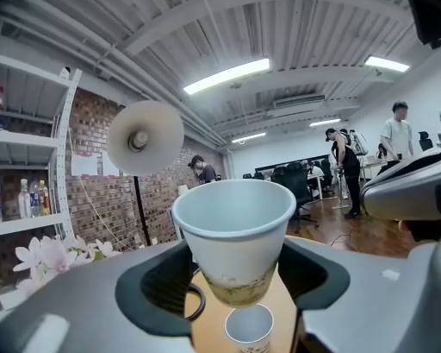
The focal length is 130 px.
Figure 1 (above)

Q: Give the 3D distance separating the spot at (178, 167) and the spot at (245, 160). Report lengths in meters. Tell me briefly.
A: I'd say 3.10 meters.
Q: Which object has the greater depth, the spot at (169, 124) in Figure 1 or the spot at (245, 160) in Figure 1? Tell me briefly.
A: I think the spot at (245, 160) in Figure 1.
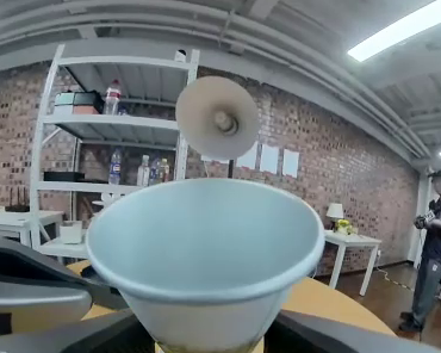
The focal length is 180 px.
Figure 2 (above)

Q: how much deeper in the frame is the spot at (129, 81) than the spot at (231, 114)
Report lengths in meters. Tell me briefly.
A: 0.94 meters.
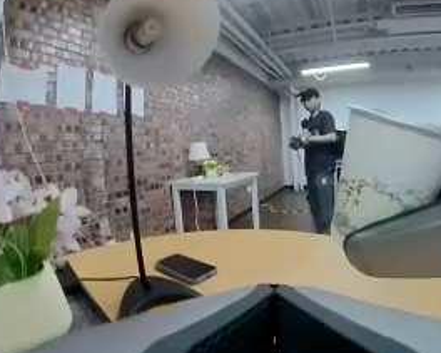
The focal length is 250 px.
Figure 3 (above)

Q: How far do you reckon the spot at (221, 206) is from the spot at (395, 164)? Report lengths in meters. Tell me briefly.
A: Looks like 2.12 meters.
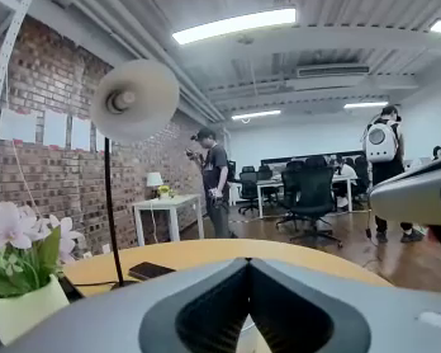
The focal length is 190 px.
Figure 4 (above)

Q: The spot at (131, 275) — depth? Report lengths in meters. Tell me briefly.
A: Approximately 0.51 meters.
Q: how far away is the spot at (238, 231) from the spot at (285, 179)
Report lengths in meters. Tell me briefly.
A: 1.22 meters
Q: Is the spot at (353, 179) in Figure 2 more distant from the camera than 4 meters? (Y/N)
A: N.
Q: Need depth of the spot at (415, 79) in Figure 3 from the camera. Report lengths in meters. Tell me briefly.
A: The depth is 3.65 meters.
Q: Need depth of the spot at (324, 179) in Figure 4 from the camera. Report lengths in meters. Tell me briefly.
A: The spot at (324, 179) in Figure 4 sits about 2.34 meters away.
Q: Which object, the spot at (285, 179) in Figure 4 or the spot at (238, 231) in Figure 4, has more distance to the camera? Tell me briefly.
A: The spot at (238, 231) in Figure 4 is deeper.
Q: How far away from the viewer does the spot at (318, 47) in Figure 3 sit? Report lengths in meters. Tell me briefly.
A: 3.47 meters.
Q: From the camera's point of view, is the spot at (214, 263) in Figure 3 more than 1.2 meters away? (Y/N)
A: N.
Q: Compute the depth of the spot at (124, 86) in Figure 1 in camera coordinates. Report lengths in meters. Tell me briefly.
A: About 1.49 meters from the camera.
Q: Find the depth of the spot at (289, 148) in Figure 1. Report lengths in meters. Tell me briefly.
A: The spot at (289, 148) in Figure 1 sits about 4.47 meters away.
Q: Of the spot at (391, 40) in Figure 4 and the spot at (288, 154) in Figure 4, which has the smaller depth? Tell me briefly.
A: It's the spot at (391, 40) in Figure 4.
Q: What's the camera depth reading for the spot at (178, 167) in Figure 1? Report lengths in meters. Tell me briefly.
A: The depth is 2.58 meters.
